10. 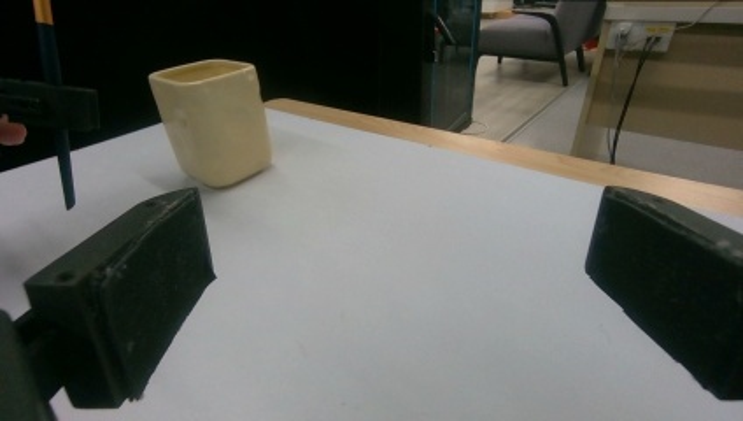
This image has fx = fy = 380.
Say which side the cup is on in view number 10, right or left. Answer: left
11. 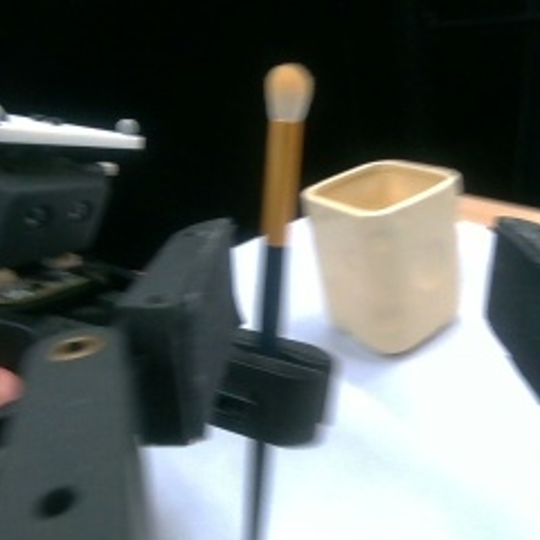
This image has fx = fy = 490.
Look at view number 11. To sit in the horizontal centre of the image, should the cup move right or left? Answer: left
